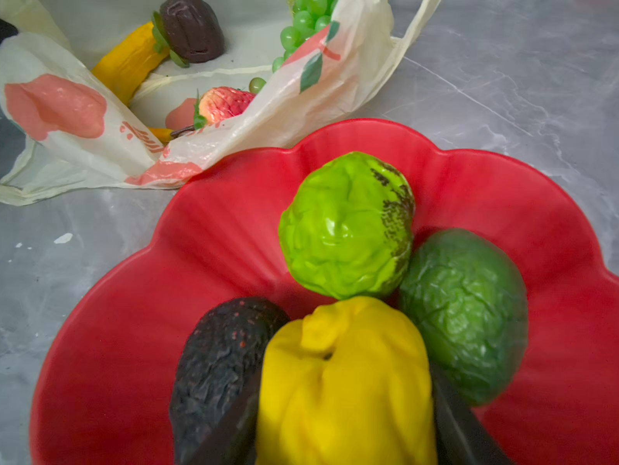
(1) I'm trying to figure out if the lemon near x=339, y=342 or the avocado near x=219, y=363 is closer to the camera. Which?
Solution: The lemon
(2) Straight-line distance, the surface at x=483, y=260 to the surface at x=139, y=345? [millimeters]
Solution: Approximately 166 millimeters
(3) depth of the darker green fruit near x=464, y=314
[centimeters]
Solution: Approximately 9.4 centimeters
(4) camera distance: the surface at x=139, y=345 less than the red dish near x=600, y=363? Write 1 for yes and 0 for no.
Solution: 0
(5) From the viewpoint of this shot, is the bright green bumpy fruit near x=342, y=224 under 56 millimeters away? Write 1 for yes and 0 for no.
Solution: 0
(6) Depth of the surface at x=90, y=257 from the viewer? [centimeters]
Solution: Approximately 21.6 centimeters
